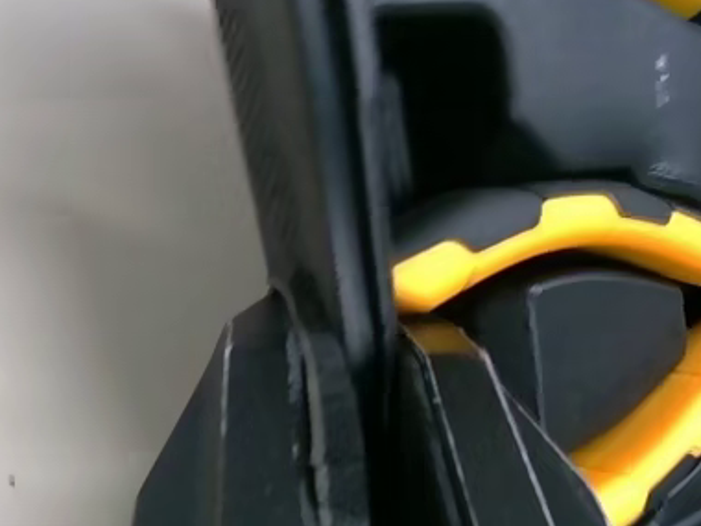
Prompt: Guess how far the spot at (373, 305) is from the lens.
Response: 7.4cm

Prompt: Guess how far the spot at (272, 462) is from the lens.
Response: 6.0cm

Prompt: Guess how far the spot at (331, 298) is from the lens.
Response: 7.4cm

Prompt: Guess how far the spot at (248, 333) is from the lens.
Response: 7.5cm

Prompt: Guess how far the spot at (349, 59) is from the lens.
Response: 7.1cm

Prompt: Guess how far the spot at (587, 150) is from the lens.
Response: 9.6cm

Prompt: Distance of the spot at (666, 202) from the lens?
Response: 10.6cm

